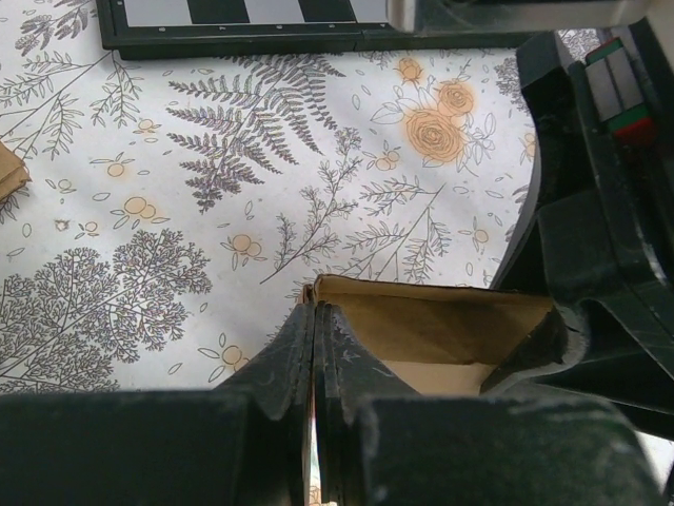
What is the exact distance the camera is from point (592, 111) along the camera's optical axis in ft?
0.31

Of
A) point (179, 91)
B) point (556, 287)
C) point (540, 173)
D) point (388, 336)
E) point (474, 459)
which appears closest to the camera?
point (474, 459)

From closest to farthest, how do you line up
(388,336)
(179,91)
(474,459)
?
(474,459), (388,336), (179,91)

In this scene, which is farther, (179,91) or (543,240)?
(179,91)

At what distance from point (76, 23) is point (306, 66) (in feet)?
0.47

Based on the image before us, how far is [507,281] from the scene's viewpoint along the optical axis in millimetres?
169

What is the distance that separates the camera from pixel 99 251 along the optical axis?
0.23 m

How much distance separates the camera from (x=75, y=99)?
25.4 centimetres

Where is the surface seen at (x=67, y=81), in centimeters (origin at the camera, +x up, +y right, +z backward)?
(9.9, -15.5, -25.7)

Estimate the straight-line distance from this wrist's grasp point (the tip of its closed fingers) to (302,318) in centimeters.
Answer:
2.5

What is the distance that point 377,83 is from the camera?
315 mm

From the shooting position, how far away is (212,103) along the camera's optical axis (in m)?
0.28

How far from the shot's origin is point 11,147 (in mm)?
235

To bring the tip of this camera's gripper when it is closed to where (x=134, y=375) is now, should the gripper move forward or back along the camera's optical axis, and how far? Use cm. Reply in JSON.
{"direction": "forward", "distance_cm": 6.1}

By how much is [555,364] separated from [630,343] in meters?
0.02

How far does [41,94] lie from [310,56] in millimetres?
166

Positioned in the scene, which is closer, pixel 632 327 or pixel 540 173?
pixel 632 327

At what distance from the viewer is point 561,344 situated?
0.12m

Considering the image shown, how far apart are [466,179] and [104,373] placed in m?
0.24

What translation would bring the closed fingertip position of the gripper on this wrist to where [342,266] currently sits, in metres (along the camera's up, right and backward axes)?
(0.013, 0.009, -0.109)

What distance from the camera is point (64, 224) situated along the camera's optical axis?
228 mm

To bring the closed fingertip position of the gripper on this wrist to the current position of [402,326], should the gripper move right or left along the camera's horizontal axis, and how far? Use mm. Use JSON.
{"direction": "right", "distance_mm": 28}

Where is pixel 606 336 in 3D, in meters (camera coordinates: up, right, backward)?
(-0.021, 0.066, -0.112)

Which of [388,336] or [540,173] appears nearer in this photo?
[540,173]

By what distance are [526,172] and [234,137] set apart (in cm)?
20.1

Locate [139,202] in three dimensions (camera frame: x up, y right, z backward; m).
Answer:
(0.027, -0.107, -0.242)

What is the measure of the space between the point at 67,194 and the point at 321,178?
0.14 metres
